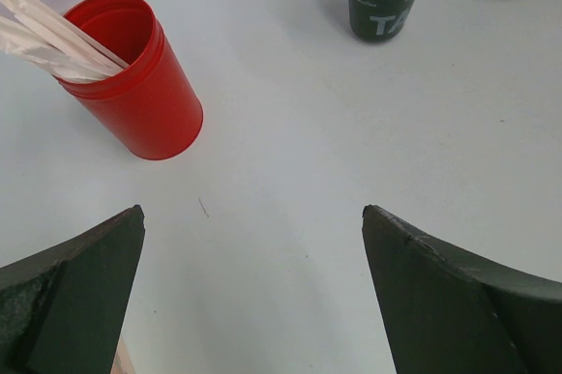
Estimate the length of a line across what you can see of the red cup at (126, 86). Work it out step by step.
Real span ≈ 17.9 cm
Edges: (83, 1), (163, 159)
Span in pixels = √((163 - 83)² + (159 - 1)²) = 177 px
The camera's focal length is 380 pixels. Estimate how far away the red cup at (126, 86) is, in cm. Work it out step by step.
Distance = focal length × real span / span in pixels = 380 × 17.9 / 177 = 38.4 cm
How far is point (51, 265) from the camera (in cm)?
8.8
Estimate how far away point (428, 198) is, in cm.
38.5
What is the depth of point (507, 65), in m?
0.43
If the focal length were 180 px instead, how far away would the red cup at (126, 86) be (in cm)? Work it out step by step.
Distance = focal length × real span / span in pixels = 180 × 17.9 / 177 = 18.2 cm
